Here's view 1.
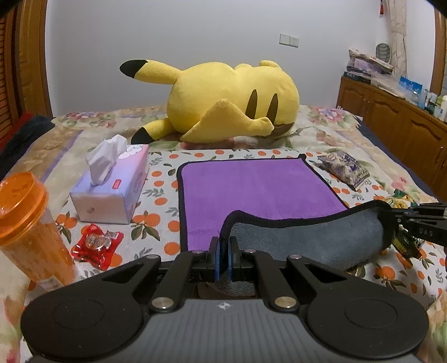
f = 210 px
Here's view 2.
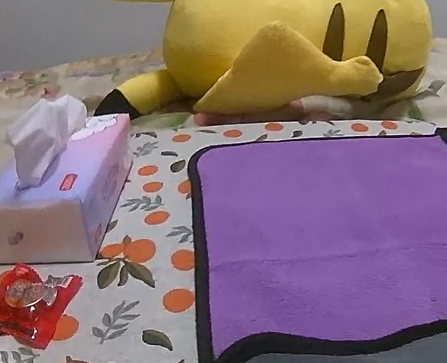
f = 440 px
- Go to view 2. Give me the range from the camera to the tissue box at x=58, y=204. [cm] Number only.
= 28.8
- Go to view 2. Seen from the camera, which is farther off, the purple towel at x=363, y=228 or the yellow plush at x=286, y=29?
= yellow plush
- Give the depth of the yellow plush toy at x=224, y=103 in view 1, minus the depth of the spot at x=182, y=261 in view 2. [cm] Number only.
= 12.3
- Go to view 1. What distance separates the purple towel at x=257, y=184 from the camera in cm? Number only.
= 37.9
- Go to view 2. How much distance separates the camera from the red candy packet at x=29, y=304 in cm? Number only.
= 25.5
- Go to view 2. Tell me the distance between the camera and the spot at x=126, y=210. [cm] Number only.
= 37.0
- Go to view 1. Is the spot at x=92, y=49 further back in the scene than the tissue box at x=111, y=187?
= yes
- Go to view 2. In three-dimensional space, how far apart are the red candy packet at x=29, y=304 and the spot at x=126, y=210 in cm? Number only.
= 13.3
